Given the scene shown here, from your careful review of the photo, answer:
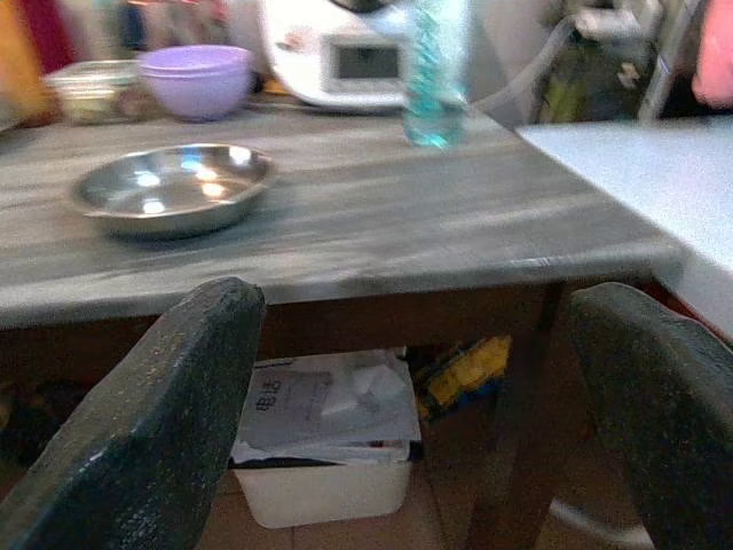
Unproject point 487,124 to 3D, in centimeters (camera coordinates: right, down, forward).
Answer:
(16.0, -18.9, 61.3)

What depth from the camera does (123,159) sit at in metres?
0.39

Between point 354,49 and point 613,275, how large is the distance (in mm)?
470

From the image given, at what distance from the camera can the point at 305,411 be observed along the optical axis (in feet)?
2.52

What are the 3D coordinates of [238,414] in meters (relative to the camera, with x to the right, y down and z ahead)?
(-0.024, 0.027, 0.087)

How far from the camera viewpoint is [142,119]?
2.065 feet

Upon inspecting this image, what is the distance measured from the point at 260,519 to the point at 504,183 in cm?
75.8

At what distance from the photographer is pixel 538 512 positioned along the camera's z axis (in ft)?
1.67

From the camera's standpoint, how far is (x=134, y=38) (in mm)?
767

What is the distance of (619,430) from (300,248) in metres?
0.27

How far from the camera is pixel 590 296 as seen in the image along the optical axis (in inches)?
3.66

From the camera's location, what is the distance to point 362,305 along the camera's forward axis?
31.2cm

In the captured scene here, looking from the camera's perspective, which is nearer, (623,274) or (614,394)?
(614,394)

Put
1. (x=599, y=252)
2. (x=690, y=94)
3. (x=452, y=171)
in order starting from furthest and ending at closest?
(x=690, y=94)
(x=452, y=171)
(x=599, y=252)

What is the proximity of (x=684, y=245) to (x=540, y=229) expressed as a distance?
10.5 centimetres

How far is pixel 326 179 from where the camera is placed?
446mm

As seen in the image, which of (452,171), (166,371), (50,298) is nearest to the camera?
(166,371)

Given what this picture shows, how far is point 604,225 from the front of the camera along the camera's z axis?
1.207 feet

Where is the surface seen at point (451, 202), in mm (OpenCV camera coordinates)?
(74, -57, 403)

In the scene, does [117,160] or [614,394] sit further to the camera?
[117,160]

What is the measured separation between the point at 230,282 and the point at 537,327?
0.30 m

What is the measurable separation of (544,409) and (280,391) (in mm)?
504

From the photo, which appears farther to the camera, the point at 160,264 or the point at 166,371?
the point at 160,264
